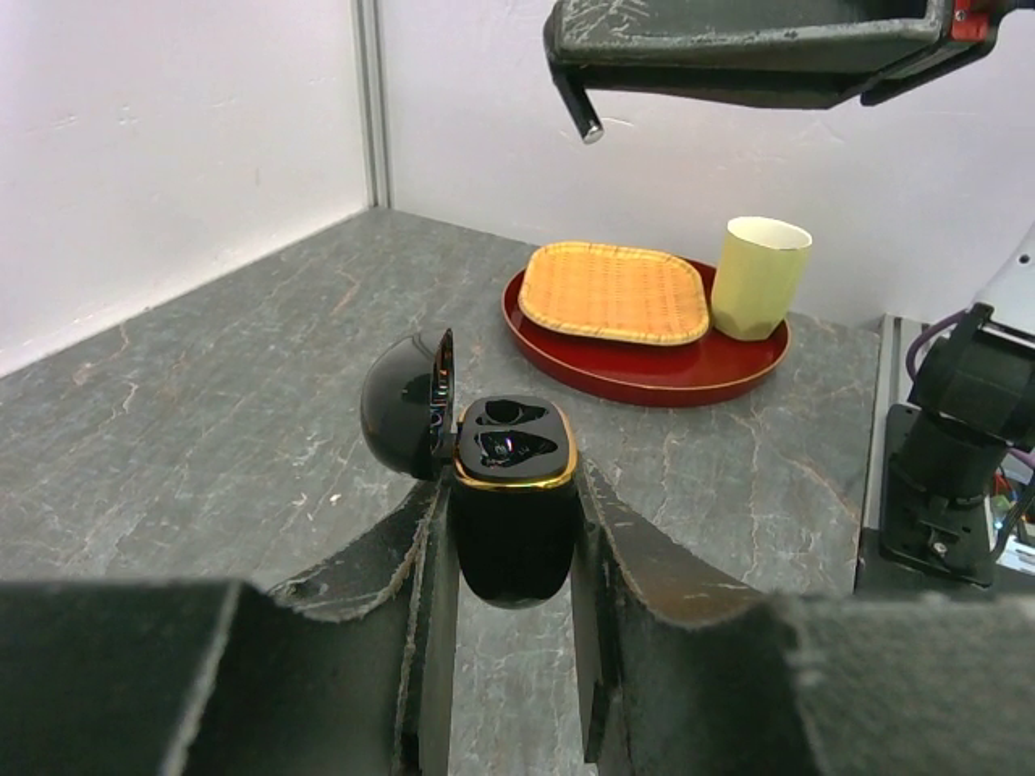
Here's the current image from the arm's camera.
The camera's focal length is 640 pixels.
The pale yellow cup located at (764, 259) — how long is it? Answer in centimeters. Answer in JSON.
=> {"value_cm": 12.6}
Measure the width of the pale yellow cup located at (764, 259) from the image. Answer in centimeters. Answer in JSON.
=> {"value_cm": 7.8}
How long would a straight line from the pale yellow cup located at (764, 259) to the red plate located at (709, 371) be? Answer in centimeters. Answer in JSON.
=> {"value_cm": 11.8}
